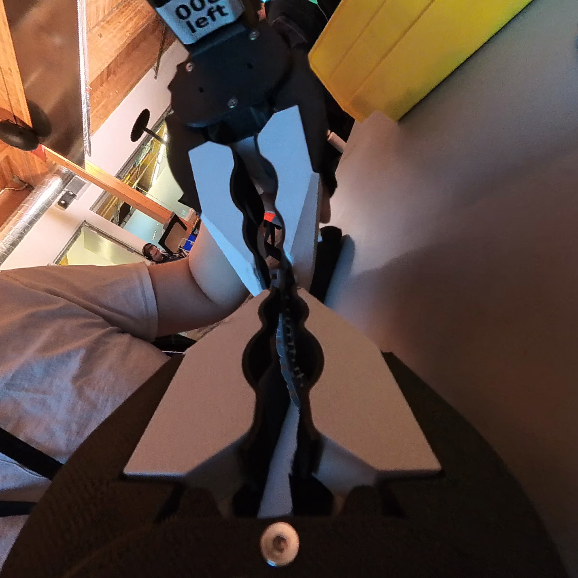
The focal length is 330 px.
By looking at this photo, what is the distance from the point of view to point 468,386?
0.399 feet

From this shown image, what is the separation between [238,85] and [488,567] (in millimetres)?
213

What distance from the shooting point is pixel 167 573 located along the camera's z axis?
0.141 ft

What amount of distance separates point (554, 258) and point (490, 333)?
0.113 ft

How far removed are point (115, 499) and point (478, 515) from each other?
0.065 m

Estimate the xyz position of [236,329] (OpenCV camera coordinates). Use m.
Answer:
(-0.017, 0.014, 0.104)

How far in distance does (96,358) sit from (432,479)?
38.0 cm

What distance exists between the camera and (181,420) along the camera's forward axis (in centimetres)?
7.2

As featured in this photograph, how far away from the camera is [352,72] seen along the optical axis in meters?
0.303

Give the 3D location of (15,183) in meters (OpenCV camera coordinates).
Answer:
(-3.858, -1.417, 4.680)

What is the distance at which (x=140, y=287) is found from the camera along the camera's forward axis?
42.4 centimetres

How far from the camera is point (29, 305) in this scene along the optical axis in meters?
0.362

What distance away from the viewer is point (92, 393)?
32.3 centimetres

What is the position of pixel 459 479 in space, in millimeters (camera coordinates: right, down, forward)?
(33, 37, 60)

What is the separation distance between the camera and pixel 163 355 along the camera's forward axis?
409mm

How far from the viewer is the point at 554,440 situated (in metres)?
0.091

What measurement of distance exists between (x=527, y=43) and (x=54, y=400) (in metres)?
0.467
